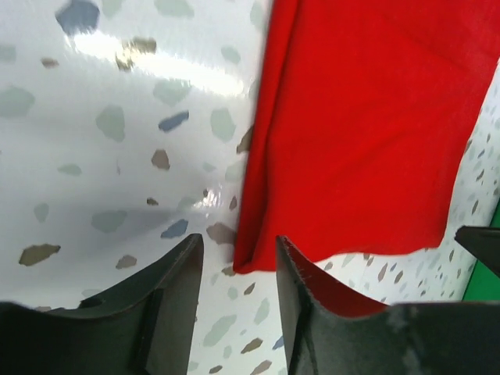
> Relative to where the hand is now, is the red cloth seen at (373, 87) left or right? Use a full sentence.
Measured against the claw, the red cloth seen at (373, 87) lies right.
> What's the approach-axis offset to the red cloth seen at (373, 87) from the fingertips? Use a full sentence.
The remaining forward travel before the fingers are even with the red cloth seen at (373, 87) is 11.1 cm.
